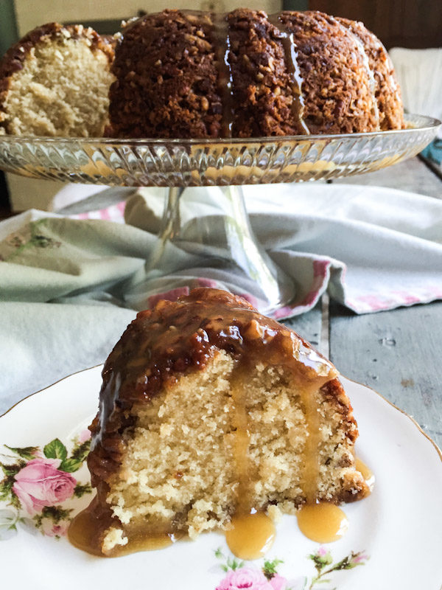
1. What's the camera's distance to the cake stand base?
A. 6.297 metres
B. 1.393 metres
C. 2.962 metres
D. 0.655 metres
D
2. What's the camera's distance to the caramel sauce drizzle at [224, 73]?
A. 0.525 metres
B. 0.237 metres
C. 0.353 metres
A
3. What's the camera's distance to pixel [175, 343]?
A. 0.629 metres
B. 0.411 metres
B
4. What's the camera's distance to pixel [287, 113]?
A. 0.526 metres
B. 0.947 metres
A
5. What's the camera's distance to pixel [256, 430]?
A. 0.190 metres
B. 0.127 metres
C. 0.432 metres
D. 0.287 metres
C
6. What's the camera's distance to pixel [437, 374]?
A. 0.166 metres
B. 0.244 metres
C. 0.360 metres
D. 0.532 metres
D
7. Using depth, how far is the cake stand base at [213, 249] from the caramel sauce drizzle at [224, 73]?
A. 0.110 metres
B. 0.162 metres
B
